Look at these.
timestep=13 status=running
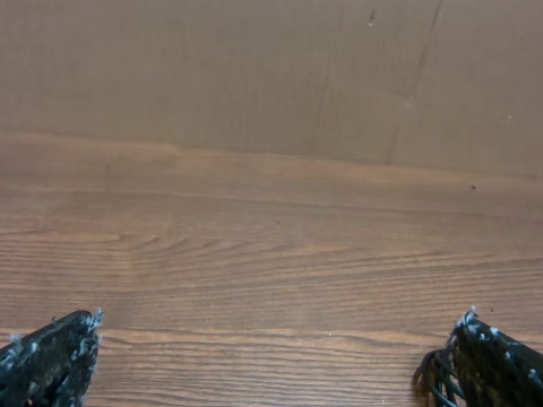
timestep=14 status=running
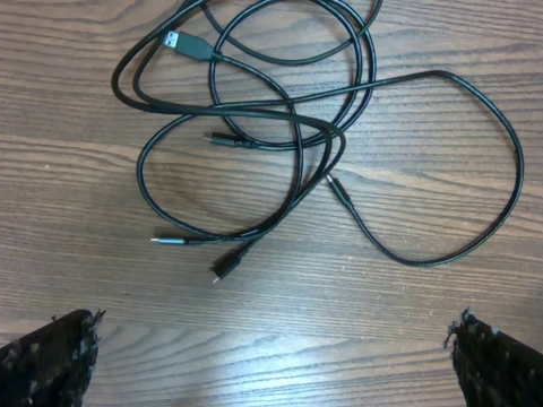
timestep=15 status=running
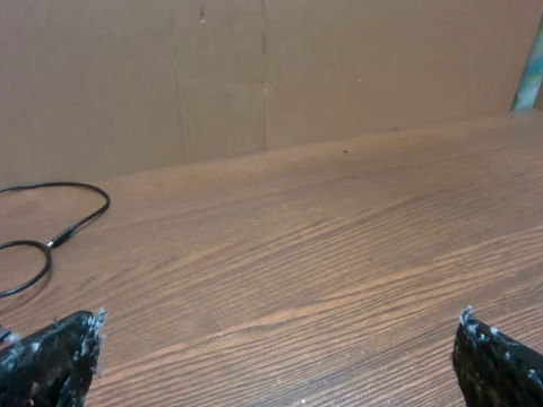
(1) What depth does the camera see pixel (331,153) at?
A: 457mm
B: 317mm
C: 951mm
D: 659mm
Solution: D: 659mm
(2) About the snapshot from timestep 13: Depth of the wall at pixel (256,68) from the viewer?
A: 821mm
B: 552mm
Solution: B: 552mm
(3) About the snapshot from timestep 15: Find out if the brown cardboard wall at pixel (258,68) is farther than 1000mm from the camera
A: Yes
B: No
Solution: B: No
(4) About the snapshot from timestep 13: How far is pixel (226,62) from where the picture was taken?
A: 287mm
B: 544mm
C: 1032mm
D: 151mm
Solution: B: 544mm
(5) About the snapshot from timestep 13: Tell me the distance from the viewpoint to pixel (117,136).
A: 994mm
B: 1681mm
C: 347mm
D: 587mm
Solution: D: 587mm
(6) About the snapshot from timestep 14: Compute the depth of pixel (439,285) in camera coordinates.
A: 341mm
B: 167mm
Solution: A: 341mm
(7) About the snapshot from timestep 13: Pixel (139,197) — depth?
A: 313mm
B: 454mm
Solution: B: 454mm
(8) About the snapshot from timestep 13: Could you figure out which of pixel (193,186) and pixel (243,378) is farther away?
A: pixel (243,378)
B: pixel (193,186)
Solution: B: pixel (193,186)
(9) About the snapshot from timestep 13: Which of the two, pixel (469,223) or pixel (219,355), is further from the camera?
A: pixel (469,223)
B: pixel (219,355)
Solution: A: pixel (469,223)
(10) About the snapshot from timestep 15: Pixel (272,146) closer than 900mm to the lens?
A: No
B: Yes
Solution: B: Yes
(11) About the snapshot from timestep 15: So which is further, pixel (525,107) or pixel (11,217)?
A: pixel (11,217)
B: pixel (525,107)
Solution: B: pixel (525,107)
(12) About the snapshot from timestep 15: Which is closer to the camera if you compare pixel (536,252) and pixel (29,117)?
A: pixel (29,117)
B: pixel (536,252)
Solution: B: pixel (536,252)
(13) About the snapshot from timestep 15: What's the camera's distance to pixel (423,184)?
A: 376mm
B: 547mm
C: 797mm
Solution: B: 547mm
